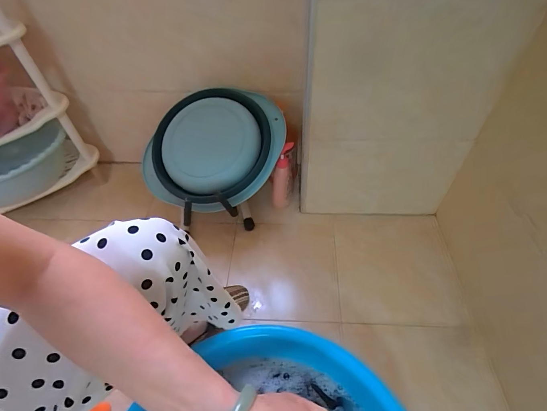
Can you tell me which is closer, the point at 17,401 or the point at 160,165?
the point at 17,401

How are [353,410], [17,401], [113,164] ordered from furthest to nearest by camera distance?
1. [113,164]
2. [353,410]
3. [17,401]

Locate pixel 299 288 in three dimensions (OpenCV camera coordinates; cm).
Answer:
(6.9, 22.1, 81.0)

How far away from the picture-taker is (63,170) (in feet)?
3.362

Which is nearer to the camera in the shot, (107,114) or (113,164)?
(107,114)

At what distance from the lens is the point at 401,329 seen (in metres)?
0.719

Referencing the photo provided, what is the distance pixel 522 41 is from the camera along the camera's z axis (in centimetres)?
56.4

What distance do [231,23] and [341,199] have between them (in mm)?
562

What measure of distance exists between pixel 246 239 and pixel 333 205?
291 mm

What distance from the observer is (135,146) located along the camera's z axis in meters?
1.074

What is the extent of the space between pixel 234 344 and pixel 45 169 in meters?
0.889

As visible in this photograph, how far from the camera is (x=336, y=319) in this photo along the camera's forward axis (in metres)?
0.741

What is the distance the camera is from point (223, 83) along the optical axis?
938 millimetres

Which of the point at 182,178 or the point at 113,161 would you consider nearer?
the point at 182,178

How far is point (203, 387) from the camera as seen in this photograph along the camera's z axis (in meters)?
0.253

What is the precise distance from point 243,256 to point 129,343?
0.625 meters

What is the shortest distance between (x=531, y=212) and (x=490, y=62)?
0.316 metres

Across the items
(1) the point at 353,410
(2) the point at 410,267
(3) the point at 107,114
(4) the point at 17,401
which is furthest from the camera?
(3) the point at 107,114

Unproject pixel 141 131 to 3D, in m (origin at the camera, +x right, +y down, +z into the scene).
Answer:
(-0.451, -0.252, 1.035)

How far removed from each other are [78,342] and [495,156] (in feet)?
2.487

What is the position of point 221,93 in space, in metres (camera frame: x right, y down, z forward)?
(-0.148, -0.320, 0.864)

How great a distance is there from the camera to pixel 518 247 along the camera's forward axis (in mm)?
668

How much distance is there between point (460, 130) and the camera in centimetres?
69.4
